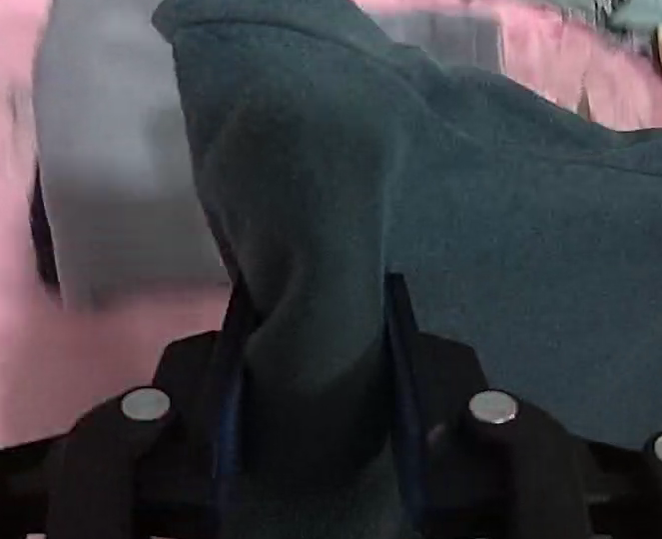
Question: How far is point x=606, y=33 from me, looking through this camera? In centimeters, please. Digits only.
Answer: 60.7

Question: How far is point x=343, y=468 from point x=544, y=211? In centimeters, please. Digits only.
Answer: 7.3

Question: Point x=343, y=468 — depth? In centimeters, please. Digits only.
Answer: 10.6

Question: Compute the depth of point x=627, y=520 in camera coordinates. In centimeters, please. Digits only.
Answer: 7.1

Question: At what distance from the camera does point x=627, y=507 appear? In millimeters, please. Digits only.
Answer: 72

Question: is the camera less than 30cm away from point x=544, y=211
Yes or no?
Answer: Yes.

